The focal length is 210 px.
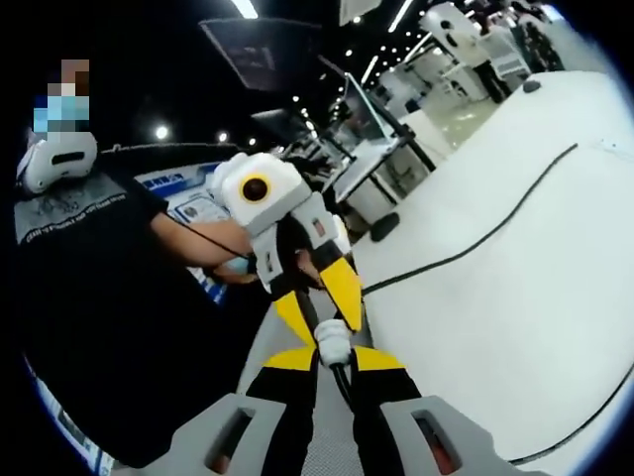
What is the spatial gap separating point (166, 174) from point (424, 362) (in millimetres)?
2570

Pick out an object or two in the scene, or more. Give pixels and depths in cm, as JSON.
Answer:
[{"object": "gland", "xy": [334, 341], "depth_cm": 11.3}]

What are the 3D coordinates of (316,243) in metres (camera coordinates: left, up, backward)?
(0.008, 0.002, -0.170)

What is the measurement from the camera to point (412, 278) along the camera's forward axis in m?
0.35

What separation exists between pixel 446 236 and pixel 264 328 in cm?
35.8

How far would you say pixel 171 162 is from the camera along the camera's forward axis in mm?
1870

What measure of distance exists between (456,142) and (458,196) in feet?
9.01

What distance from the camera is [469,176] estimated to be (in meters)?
0.39

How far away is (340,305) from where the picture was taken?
0.15 meters

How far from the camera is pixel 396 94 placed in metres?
4.07

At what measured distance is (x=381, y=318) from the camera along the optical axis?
34.0cm

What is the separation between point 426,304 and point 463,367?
124mm

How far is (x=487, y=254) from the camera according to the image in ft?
0.80

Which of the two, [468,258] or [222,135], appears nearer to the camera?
[468,258]

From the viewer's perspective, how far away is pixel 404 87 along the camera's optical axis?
391.3 centimetres

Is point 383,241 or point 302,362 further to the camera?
point 383,241

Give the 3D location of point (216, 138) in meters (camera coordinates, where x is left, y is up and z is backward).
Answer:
(1.765, 1.738, -2.711)

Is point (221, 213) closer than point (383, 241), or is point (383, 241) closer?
point (383, 241)
